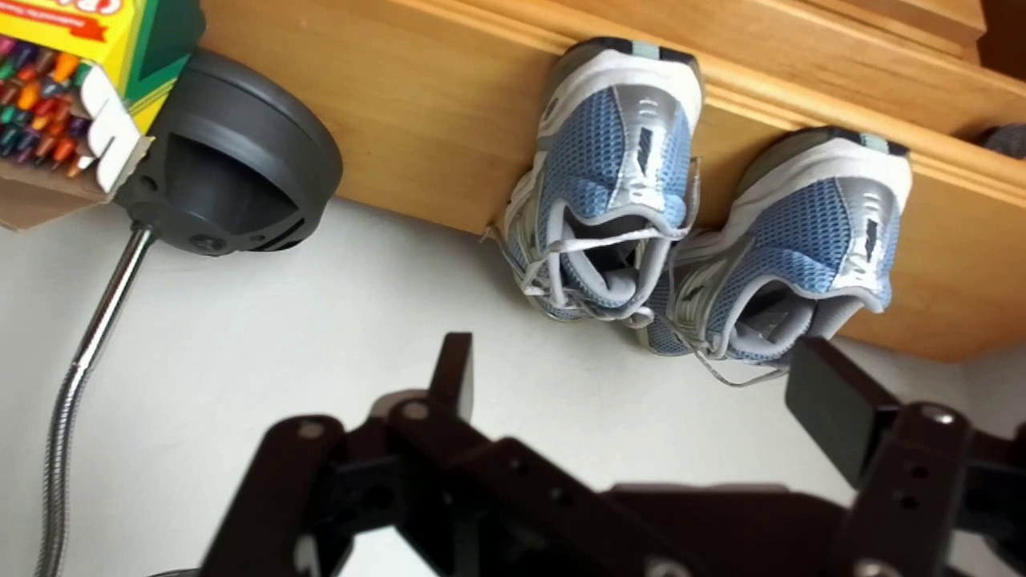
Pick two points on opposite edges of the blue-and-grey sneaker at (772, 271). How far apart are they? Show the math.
Actual size ≈ 13.6 cm
Endpoints: (756, 363), (797, 132)
Apparent size = √((797 - 756)² + (363 - 132)²) = 235 px
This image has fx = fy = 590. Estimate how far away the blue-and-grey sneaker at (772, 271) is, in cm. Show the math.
Distance from the camera = focal length × actual size / apparent size = 590 × 13.6 / 235 = 34.1 cm
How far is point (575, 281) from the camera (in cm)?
32.9
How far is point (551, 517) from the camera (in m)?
0.081
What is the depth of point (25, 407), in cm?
41.1
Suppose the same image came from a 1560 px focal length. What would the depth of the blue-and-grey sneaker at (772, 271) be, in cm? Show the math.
Distance from the camera = focal length × actual size / apparent size = 1560 × 13.6 / 235 = 90.3 cm
